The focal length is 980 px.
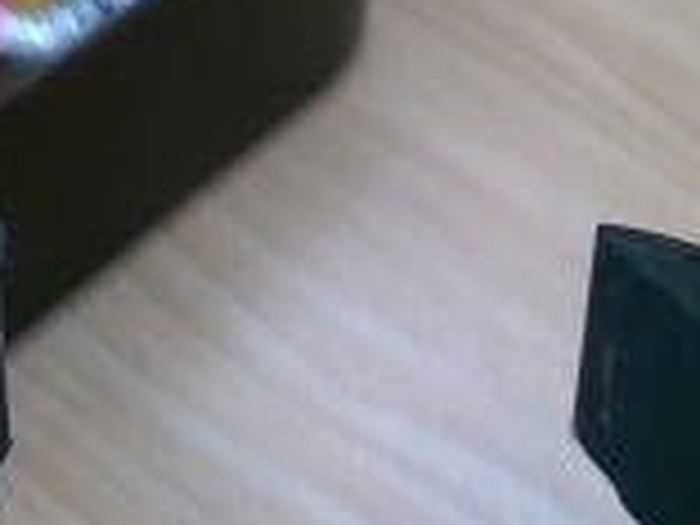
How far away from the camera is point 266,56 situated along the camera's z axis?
0.196 m

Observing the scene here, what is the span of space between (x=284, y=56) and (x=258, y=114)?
14 mm

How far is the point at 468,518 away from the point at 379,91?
0.103 m

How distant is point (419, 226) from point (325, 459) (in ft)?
0.188

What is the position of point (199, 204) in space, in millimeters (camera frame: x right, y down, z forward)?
(-33, -13, 208)

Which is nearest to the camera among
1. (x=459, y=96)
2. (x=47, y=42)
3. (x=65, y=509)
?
(x=65, y=509)

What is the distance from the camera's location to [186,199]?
0.203 meters

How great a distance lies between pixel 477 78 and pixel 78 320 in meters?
0.112

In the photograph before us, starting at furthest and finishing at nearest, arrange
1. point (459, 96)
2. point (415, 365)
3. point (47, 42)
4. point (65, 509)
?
1. point (459, 96)
2. point (47, 42)
3. point (415, 365)
4. point (65, 509)

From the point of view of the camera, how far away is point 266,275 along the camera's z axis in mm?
200

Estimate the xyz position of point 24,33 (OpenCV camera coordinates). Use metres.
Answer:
(-0.074, -0.053, 0.214)

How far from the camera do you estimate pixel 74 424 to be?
0.177 meters

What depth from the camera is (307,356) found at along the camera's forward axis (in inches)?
7.50

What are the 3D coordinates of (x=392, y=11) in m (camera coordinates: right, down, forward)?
(0.010, -0.064, 0.249)

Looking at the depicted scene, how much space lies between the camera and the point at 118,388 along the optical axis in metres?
0.182

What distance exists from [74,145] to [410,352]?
0.076m

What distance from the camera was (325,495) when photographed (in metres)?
0.175

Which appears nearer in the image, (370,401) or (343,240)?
(370,401)

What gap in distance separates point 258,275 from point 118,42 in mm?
62

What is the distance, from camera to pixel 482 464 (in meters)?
0.182

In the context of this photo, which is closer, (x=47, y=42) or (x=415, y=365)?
(x=415, y=365)

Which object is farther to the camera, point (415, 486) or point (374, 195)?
point (374, 195)

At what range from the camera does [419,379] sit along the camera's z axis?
19.0cm
